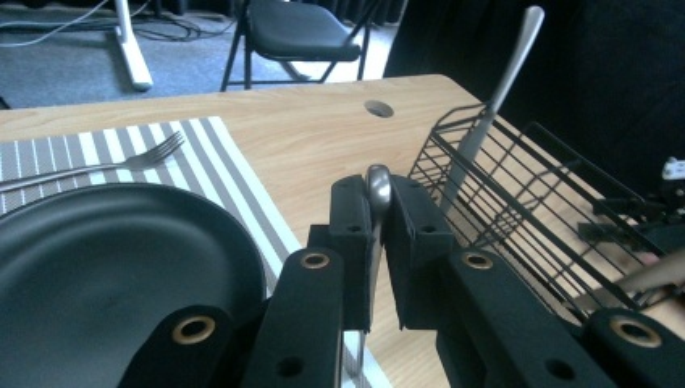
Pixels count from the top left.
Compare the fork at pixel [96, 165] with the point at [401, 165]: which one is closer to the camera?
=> fork at pixel [96, 165]
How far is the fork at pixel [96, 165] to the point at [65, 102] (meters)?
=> 1.252
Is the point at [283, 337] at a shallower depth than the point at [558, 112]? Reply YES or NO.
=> YES
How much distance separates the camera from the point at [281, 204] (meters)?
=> 0.375
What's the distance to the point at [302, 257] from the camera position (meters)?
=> 0.072
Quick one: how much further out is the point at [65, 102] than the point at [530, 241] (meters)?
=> 0.844
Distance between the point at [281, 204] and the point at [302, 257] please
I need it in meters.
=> 0.308
